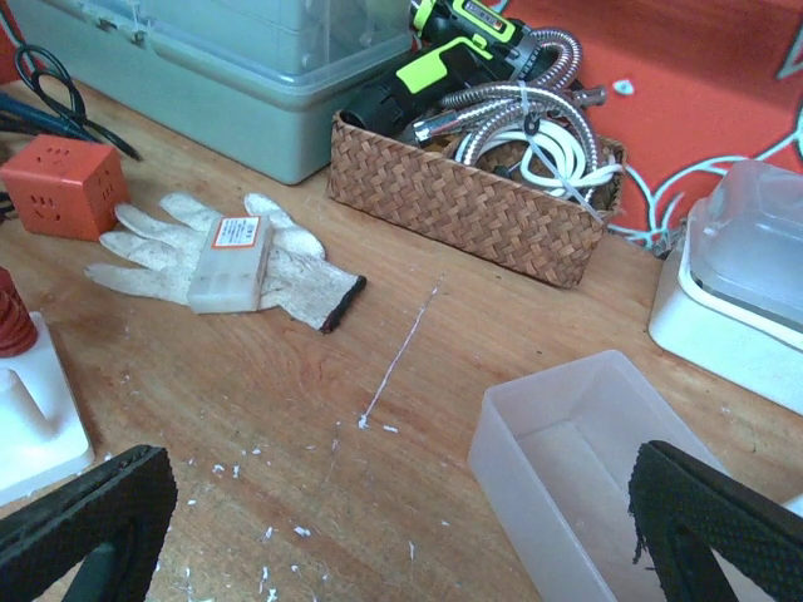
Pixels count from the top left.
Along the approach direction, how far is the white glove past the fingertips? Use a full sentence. The forward distance from the fingertips along the approach axis to the white glove is 285 mm.
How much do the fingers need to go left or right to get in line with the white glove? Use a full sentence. The side-to-side move that centers the gripper on the white glove is 82 mm left.
